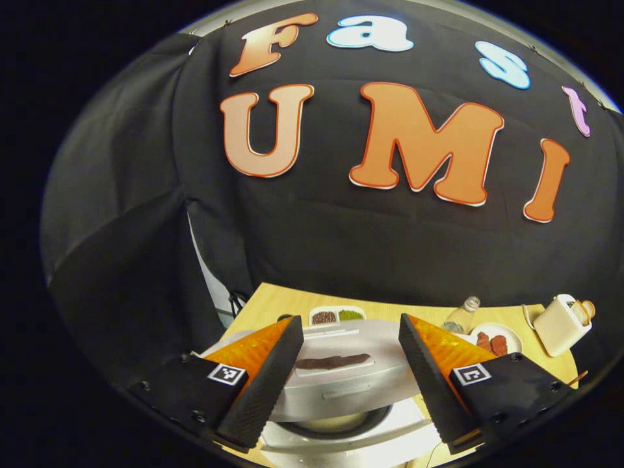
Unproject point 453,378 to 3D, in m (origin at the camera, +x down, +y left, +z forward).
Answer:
(0.071, -0.055, 0.051)

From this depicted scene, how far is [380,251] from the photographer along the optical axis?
539 millimetres

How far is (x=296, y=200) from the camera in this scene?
566 millimetres

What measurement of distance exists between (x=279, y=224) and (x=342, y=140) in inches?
13.03

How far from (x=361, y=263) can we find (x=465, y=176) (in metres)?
0.389

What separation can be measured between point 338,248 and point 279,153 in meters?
0.341

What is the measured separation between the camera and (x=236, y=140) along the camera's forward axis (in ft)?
1.789

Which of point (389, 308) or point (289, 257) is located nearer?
point (389, 308)

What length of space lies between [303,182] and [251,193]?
190 mm

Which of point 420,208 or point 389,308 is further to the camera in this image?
point 389,308

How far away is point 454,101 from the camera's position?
285 mm

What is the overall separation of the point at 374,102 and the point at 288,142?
0.242 metres

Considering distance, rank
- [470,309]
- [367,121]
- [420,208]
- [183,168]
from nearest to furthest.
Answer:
[470,309] < [367,121] < [420,208] < [183,168]

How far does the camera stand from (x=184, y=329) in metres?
0.732

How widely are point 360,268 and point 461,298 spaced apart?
374 mm

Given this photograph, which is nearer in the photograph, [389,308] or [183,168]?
[389,308]

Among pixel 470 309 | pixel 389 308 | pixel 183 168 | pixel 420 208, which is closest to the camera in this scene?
pixel 470 309

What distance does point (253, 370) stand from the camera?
0.259 feet

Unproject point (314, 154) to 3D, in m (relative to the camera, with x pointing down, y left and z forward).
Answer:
(-0.222, -0.001, 0.478)

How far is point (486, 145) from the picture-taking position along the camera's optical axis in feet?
0.999

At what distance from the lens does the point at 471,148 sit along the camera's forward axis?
12.76 inches

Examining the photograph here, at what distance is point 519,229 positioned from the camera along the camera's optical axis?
353 mm

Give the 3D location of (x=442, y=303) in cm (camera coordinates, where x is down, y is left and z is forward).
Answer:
(26.8, -42.7, 55.9)
